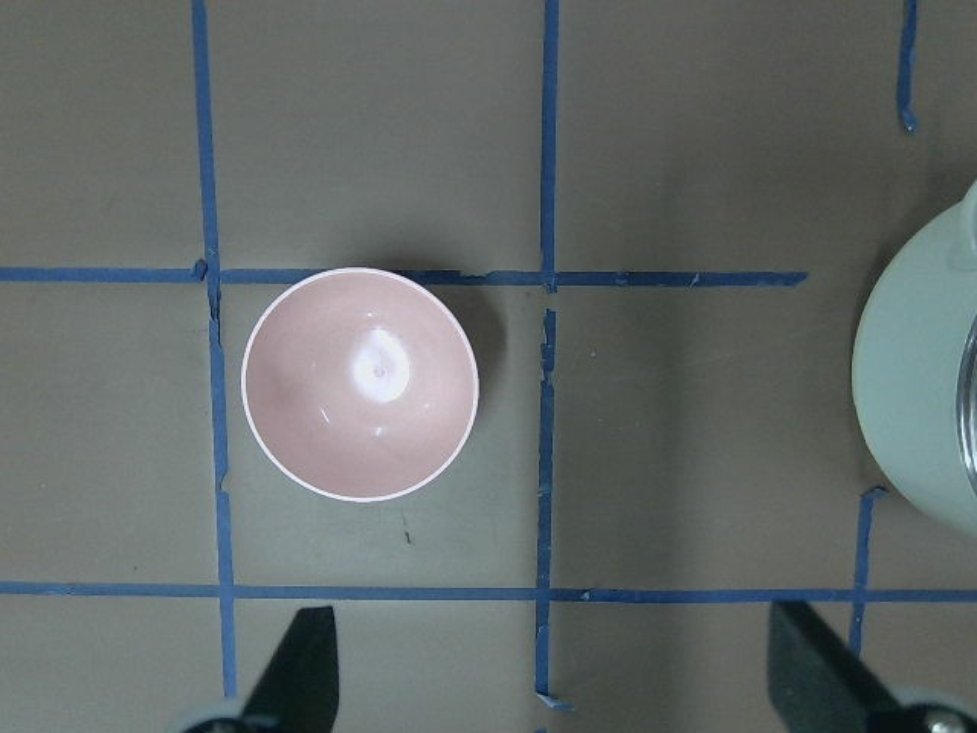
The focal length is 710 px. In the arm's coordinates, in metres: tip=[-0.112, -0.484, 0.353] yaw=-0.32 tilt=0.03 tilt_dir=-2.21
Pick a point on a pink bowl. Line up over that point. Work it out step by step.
Pink bowl: at (361, 373)
Where the gripper would land: (513, 383)
Offset right in the picture: about -0.111 m
Offset up in the picture: about 0.010 m
Picture right, in the arm's axes = (cos(yaw), sin(yaw)) = (cos(-0.32), sin(-0.32)) = (0.949, -0.315)
Picture up, in the arm's axes = (-sin(yaw), cos(yaw)) = (0.315, 0.949)
Move = offset right * picture right + offset up * picture up = -0.111 * (0.949, -0.315) + 0.010 * (0.315, 0.949) = (-0.102, 0.044) m
Target = tip + move = (-0.112, -0.484) + (-0.102, 0.044) = (-0.214, -0.440) m
Length of the move = sqrt((-0.102)^2 + 0.044^2) = 0.111 m
Lined up already (within 0.02 m)? 0.111 >= 0.02, so no
